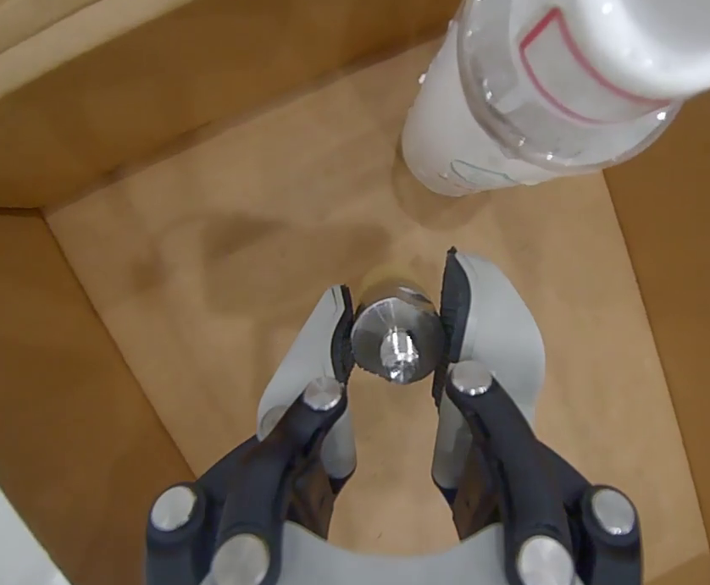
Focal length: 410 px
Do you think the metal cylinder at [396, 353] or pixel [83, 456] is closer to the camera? the metal cylinder at [396, 353]
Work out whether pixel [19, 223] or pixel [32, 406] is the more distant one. pixel [19, 223]
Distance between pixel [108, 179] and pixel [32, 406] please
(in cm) 8.0 cm
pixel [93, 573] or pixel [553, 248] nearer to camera pixel [93, 573]
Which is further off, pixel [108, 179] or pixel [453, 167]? pixel [108, 179]
